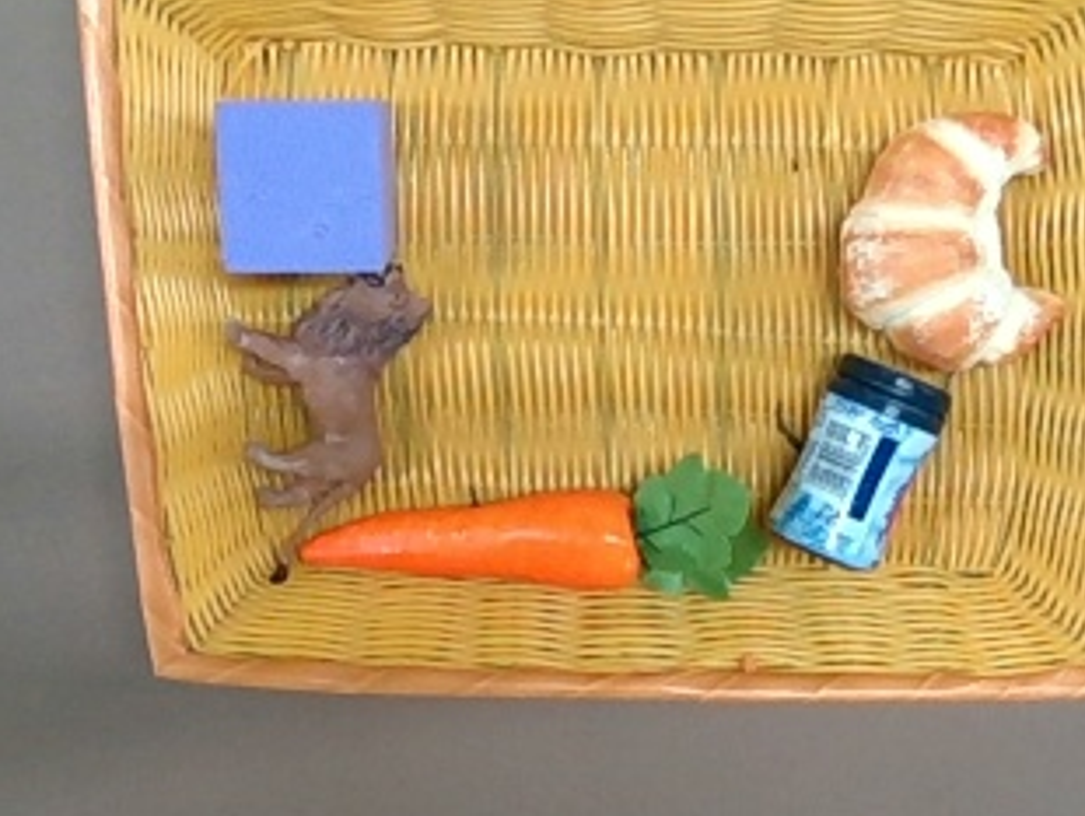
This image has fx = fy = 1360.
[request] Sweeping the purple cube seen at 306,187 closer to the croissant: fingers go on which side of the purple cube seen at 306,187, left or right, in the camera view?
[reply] left
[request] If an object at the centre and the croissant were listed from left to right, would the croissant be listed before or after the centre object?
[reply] after
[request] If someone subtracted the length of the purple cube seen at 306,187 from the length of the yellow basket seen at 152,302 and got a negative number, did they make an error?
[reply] yes
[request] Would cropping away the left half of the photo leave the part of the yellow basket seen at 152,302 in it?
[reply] no
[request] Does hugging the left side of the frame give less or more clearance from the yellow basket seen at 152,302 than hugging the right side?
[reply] less
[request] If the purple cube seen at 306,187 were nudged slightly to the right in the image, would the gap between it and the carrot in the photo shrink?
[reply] yes
